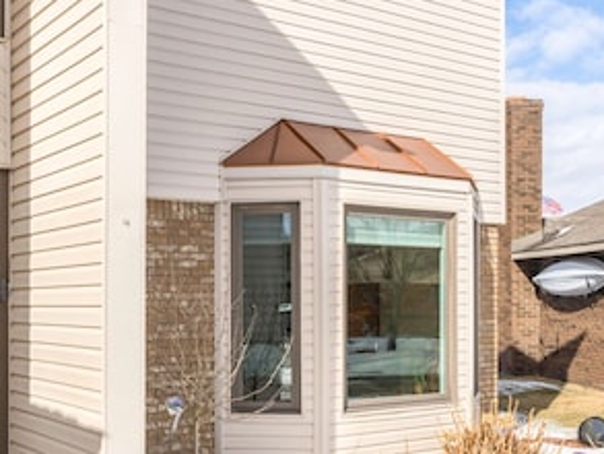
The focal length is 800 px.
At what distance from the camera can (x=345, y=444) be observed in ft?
22.1

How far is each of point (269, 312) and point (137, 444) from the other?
8.86ft

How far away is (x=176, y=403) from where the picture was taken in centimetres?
506

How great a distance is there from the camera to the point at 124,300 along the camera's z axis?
4322 mm

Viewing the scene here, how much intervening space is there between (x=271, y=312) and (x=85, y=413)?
2.67m

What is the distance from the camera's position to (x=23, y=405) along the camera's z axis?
5.09 m

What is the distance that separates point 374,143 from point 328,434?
9.22ft

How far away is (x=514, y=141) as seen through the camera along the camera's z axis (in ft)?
55.9

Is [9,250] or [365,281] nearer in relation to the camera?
[9,250]

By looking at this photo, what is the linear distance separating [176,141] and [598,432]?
18.0ft

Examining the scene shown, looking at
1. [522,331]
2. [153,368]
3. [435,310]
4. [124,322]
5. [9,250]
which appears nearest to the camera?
[124,322]

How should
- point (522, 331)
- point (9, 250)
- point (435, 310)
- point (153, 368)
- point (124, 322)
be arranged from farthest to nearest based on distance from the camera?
point (522, 331) → point (435, 310) → point (153, 368) → point (9, 250) → point (124, 322)

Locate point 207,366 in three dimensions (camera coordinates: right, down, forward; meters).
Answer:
(-0.81, 1.19, 6.71)

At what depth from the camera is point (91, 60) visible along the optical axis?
14.8 feet

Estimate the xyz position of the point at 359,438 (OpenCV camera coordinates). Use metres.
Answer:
(0.49, 1.82, 6.84)

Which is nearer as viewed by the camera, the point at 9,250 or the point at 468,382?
the point at 9,250

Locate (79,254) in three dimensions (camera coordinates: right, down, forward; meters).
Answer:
(-1.29, 0.16, 4.53)

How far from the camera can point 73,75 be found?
4679 millimetres

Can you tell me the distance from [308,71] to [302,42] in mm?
269

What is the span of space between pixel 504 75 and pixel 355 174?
3.27 meters

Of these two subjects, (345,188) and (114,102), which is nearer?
(114,102)

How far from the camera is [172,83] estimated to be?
682 cm

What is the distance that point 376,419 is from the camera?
22.9 ft
